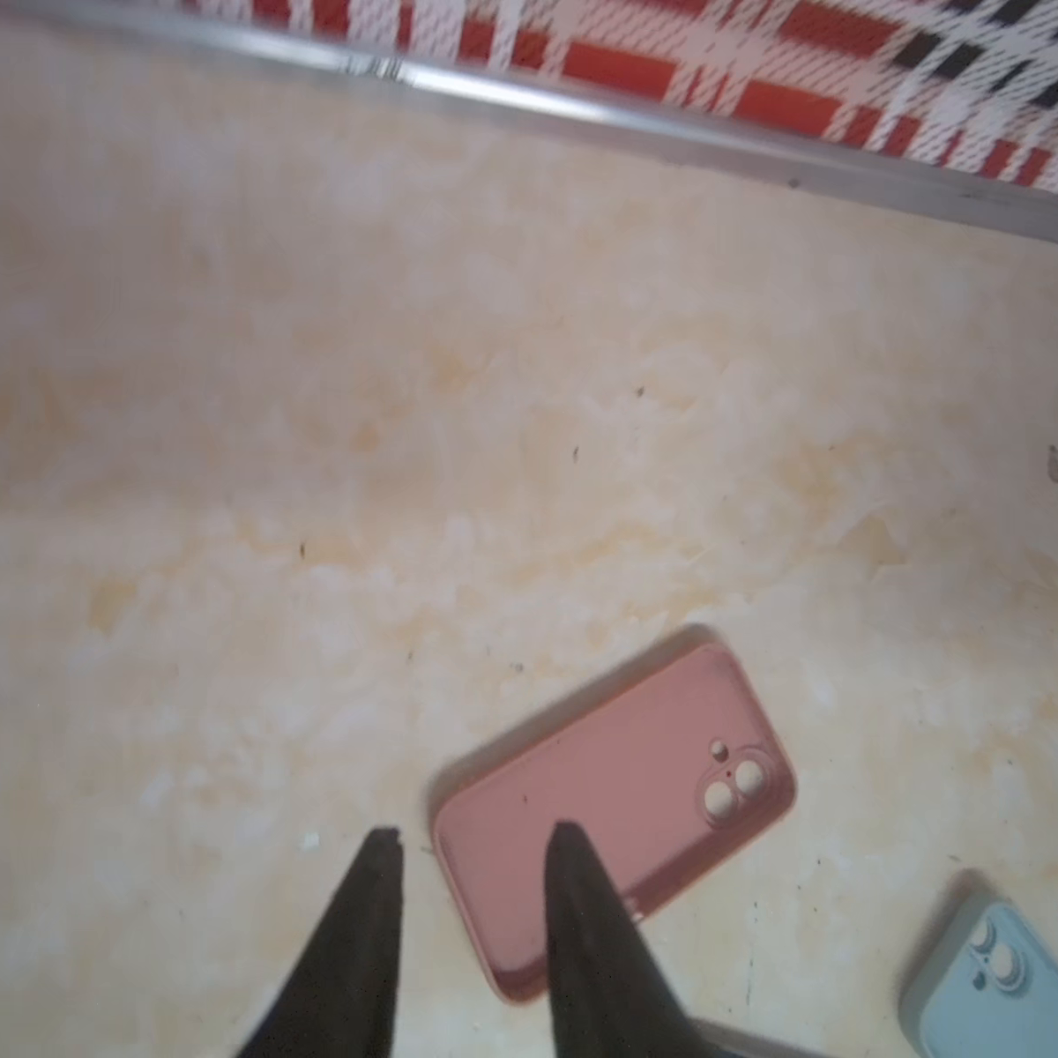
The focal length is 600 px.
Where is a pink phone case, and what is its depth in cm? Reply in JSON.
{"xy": [640, 769], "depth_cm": 25.0}
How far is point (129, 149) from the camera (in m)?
0.259
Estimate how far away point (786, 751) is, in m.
0.269
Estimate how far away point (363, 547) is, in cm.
24.6
